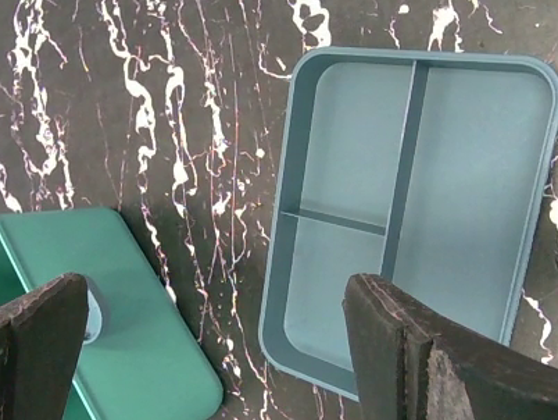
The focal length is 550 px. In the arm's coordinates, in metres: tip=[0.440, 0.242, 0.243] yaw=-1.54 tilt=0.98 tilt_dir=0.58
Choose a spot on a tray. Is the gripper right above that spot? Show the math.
Tray: at (474, 191)
Where the gripper would land: (452, 222)
Error right in the image ~ 0.012 m
Error up in the image ~ 0.019 m
Image right, in the arm's axes = (cos(yaw), sin(yaw)) = (cos(-1.54), sin(-1.54)) = (0.031, -1.000)
Image up, in the arm's axes = (-sin(yaw), cos(yaw)) = (1.000, 0.031)
Move = error right * image right + error up * image up = 0.012 * (0.031, -1.000) + 0.019 * (1.000, 0.031) = (0.019, -0.011) m
Goal = tip + move = (0.440, 0.242) + (0.019, -0.011) = (0.459, 0.231) m
Distance to move = sqrt(0.019**2 + (-0.011)**2) = 0.022 m
Lined up (within 0.02 m)? 0.022 >= 0.02, so no
